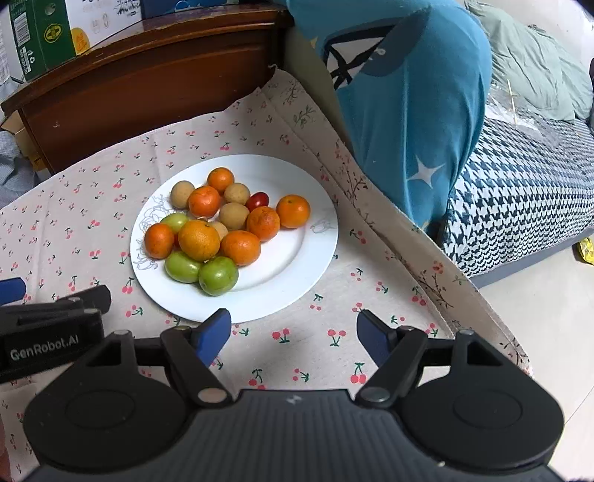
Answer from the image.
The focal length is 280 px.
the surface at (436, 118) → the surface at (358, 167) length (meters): 0.08
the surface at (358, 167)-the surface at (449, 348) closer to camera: surface at (449, 348)
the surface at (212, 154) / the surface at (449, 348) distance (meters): 0.34
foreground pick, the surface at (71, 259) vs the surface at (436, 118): surface at (436, 118)
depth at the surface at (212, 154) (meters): 0.33
